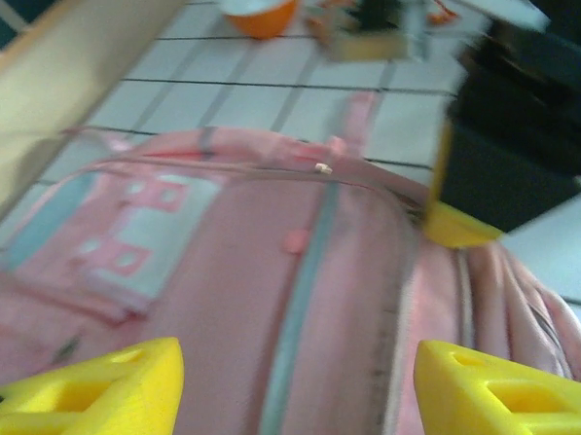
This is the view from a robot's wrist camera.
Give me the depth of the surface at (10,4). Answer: 47.6 cm
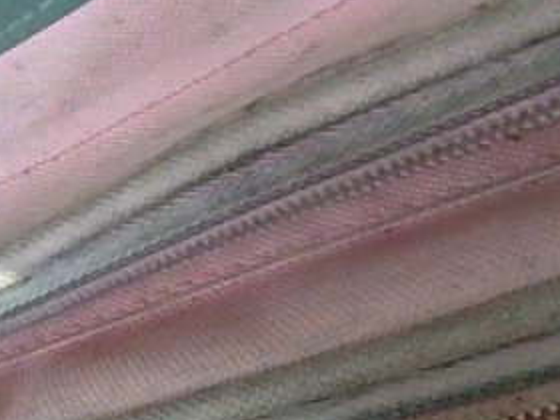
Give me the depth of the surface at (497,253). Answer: 8.0 cm
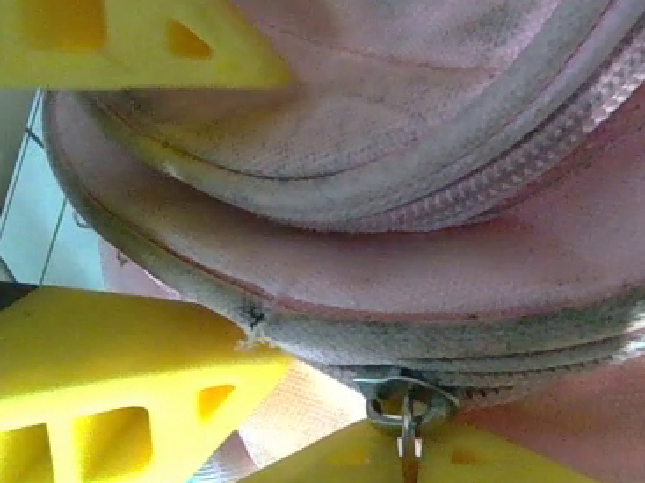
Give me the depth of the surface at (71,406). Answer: 9.9 cm
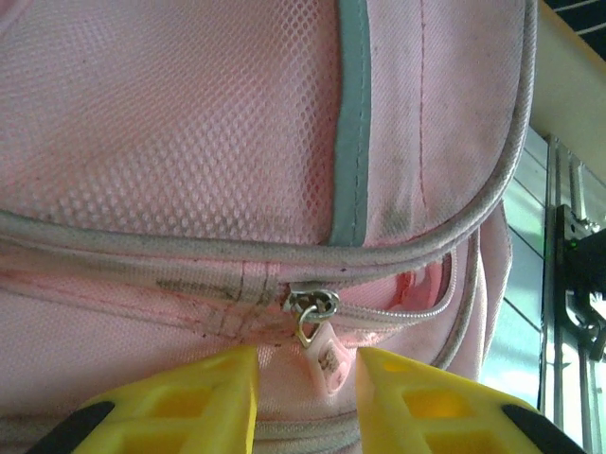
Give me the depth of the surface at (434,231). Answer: 9.6 cm
